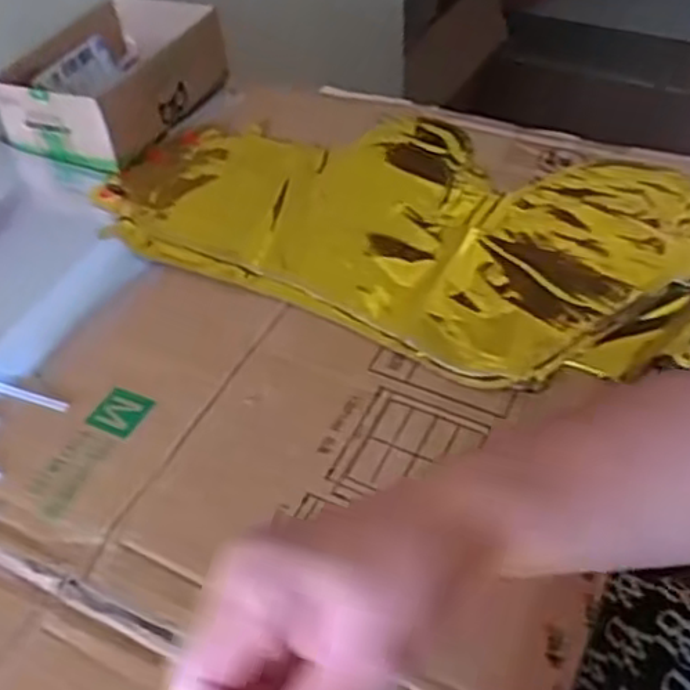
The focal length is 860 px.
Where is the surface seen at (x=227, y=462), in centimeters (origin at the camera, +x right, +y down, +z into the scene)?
(-6.9, 6.9, 50.3)

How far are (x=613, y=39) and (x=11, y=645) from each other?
2709 millimetres

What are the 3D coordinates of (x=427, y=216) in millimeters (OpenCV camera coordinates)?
(62, -98, 660)

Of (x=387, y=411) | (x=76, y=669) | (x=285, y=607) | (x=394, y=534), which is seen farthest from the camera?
(x=387, y=411)

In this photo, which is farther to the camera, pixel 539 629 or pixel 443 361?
pixel 443 361

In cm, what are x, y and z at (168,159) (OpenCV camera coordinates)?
(-15.5, -16.2, 74.0)

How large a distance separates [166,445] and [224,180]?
272mm

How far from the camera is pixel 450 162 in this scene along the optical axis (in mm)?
731

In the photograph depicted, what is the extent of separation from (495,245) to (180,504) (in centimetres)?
29.6

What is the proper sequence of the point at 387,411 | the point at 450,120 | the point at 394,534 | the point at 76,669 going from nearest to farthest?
the point at 394,534 < the point at 76,669 < the point at 387,411 < the point at 450,120

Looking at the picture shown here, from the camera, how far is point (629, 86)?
2.685 meters

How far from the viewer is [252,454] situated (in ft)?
1.667

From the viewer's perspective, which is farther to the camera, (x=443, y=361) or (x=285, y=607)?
(x=443, y=361)

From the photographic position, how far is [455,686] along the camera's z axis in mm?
418

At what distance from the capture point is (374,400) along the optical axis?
0.542 metres

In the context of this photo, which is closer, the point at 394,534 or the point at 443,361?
the point at 394,534

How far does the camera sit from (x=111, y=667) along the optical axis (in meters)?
0.423

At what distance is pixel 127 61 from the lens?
2.858 ft

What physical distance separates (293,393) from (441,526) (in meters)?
0.244

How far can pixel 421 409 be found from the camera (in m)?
0.535

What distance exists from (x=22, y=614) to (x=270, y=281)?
27.6 cm

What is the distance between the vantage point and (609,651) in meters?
0.666

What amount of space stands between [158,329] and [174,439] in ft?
0.316
